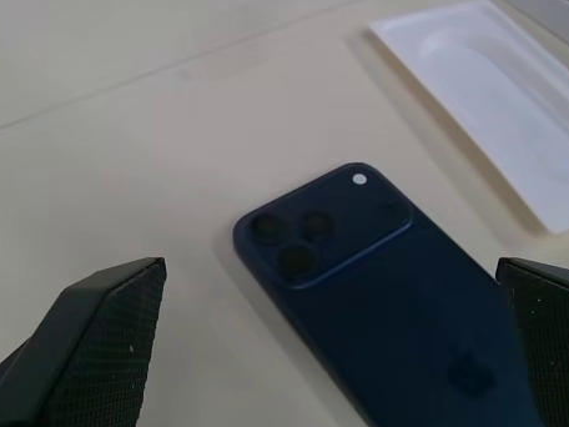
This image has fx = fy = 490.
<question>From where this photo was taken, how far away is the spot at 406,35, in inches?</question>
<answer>Its depth is about 11.0 inches.</answer>
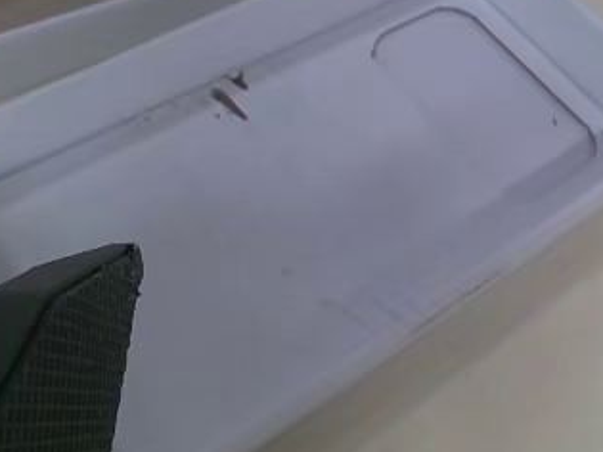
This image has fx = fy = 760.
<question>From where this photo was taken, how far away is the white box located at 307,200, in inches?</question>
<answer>Its depth is about 7.8 inches.</answer>
